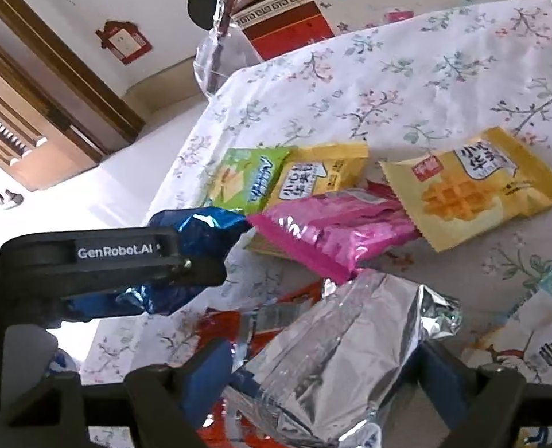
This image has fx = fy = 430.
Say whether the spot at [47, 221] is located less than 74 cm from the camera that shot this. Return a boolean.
False
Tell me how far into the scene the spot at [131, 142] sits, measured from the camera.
127 cm.
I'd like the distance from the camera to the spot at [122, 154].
130 cm.
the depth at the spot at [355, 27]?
38 cm.
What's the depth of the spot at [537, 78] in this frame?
23 cm.
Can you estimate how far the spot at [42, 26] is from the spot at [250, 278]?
113 cm.
